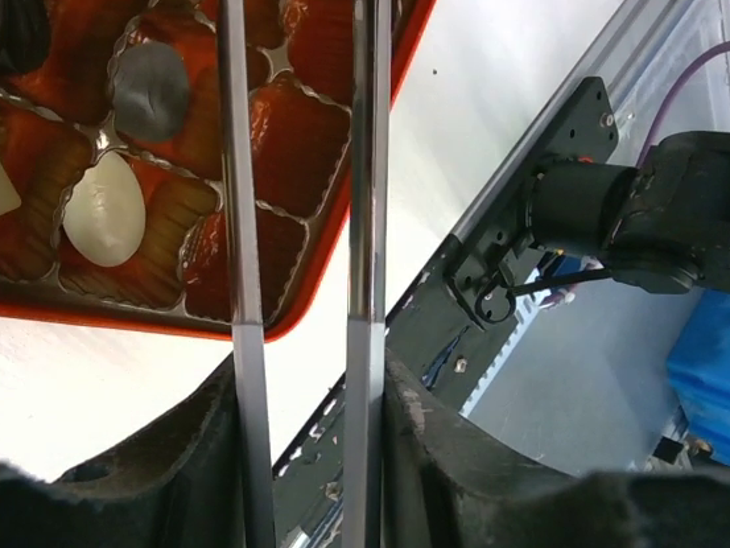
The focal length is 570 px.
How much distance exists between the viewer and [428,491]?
7.7 centimetres

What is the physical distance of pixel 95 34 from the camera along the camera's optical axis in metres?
0.188

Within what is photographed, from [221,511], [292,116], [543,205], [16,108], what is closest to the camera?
[221,511]

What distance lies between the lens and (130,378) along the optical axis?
0.258 meters

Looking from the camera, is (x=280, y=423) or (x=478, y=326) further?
(x=478, y=326)

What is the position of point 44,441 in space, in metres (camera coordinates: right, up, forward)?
(-0.141, -0.074, 0.238)

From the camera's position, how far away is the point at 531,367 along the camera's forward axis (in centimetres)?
48.8

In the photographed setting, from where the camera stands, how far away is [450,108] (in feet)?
1.169

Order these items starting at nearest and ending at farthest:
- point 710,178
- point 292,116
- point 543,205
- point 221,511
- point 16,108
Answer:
point 221,511
point 16,108
point 292,116
point 710,178
point 543,205

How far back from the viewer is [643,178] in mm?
346

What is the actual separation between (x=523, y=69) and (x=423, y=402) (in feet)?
1.122

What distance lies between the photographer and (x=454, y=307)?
1.319 feet

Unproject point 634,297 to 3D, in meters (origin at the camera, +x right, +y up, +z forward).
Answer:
(0.264, -0.024, 0.582)

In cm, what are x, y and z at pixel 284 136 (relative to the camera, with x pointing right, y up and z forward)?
(-3.0, 5.1, 21.0)

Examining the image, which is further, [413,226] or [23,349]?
[413,226]

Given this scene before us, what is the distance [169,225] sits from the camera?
0.212 metres

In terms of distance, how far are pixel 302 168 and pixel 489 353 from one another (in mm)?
276

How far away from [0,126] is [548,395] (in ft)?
1.542

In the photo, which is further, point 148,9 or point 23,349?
point 23,349

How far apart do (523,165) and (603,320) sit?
219 millimetres

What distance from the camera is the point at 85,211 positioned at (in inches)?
7.56

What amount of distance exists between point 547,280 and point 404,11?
0.278 m

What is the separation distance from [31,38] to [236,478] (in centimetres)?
15.7
